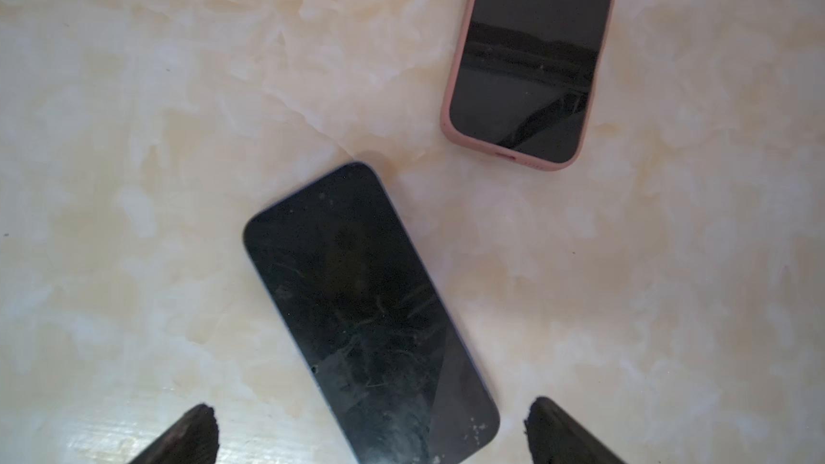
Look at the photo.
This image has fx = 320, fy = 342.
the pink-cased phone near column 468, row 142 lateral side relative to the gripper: right
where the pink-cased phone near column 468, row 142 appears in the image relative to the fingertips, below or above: above
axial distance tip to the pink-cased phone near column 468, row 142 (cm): 10.3
